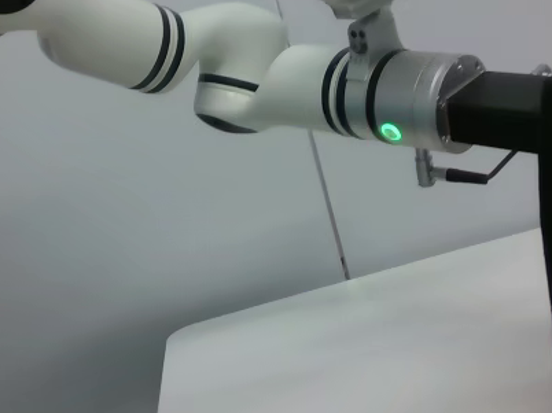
How far back from the lens is the point at column 360, row 350? In centimetres, please. Return JSON.
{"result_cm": 65.6}
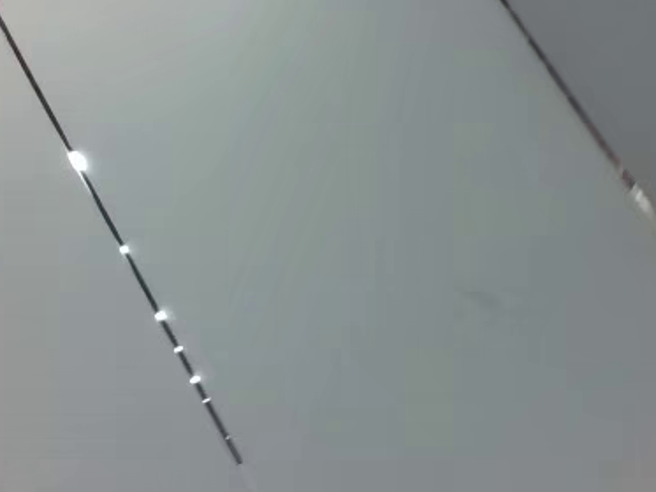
How far back from the lens is the point at column 619, row 461? In centimetres, please. Return JSON.
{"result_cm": 86.0}
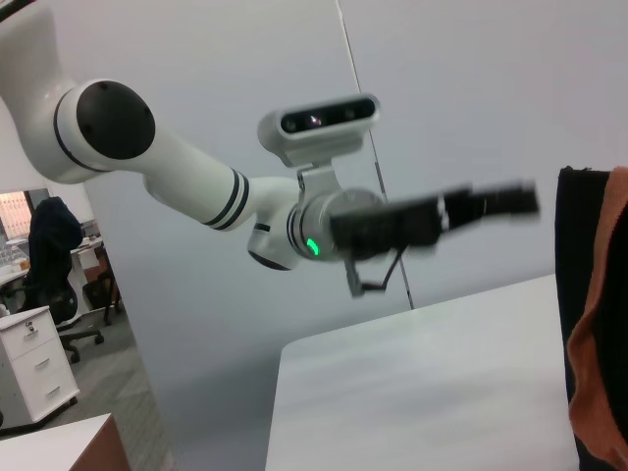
How far back from the lens is the point at column 438, row 349? In centimetres, please. Return JSON.
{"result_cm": 66.1}
